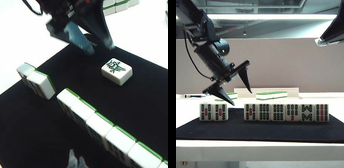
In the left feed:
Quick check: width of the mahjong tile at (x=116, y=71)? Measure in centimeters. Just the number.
4.8
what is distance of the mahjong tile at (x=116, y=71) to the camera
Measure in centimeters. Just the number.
34.8
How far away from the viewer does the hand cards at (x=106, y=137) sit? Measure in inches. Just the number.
9.8
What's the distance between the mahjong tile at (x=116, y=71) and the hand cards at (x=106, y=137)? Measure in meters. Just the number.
0.131
